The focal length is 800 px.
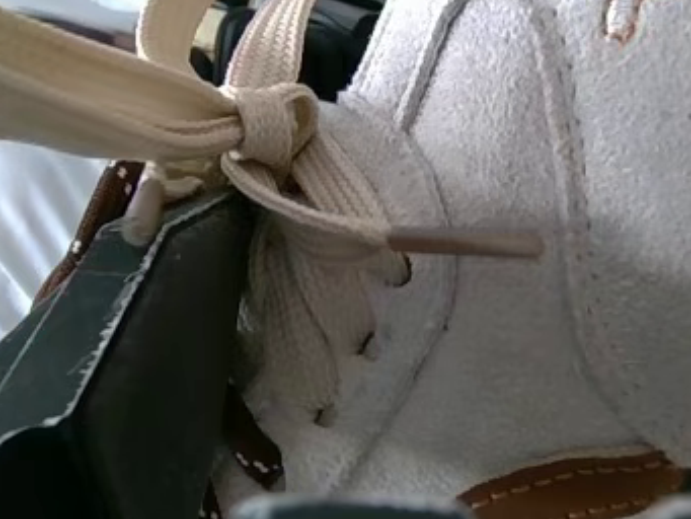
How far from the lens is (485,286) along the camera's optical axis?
3.37 inches

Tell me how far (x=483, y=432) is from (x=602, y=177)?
31mm

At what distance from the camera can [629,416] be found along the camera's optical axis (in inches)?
3.27

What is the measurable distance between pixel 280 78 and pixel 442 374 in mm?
40

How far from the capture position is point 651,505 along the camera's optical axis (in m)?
0.085

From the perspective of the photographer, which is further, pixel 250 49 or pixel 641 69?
pixel 250 49

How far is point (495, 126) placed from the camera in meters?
0.082

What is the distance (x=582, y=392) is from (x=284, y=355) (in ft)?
0.108

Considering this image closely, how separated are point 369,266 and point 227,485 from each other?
3.1 centimetres

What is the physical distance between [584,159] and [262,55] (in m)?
0.043

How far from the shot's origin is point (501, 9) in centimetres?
8.3

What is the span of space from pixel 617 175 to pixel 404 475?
0.136ft

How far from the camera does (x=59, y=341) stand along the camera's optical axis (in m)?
0.066

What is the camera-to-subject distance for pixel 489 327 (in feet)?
0.283

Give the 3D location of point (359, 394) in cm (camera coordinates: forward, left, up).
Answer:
(8.8, -0.2, -1.4)

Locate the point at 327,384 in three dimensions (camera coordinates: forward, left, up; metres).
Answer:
(0.089, 0.002, -0.013)

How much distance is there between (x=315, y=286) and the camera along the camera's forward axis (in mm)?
88

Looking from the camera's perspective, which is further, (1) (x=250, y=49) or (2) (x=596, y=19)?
(1) (x=250, y=49)

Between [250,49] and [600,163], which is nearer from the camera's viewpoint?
[600,163]

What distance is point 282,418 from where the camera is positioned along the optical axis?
9.3cm

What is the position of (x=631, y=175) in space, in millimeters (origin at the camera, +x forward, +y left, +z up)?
(79, -29, 9)
